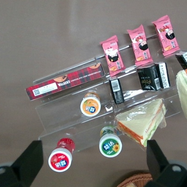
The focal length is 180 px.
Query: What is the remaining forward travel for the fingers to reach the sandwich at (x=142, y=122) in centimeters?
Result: About 26.4 centimetres
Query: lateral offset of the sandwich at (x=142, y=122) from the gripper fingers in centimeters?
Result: 9.2 centimetres to the right
